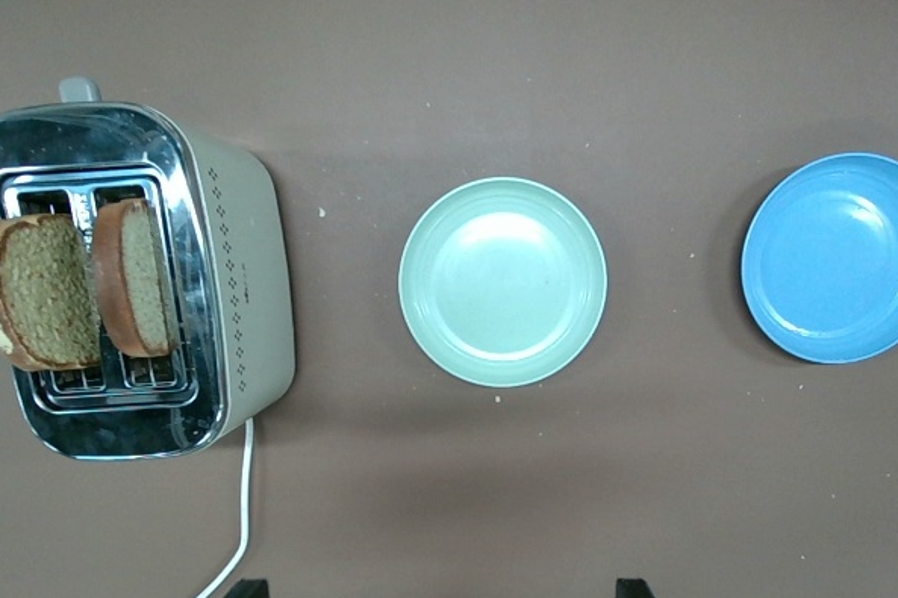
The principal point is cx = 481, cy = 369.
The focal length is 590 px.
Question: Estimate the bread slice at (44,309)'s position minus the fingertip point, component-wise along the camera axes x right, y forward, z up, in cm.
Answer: (-28.5, 22.9, 10.3)

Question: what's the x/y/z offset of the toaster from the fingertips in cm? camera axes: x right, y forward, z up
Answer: (-25.9, 22.3, 20.5)

